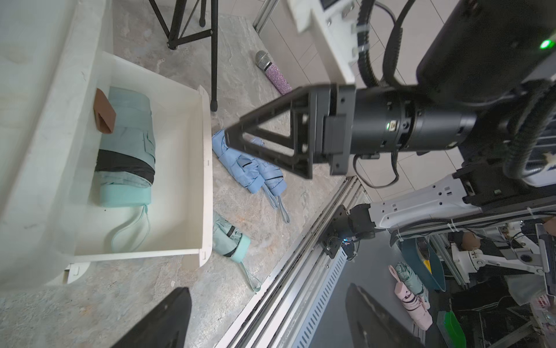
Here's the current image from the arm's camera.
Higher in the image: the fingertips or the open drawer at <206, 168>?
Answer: In the image, the open drawer at <206, 168> appears higher than the fingertips.
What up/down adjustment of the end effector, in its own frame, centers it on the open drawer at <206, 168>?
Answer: Go 25 mm down.
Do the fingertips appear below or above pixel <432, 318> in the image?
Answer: In the image, the fingertips are above pixel <432, 318>.
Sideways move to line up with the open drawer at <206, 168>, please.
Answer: Looks like 95 mm to the left.
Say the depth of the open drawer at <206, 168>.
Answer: I'd say 288 mm.
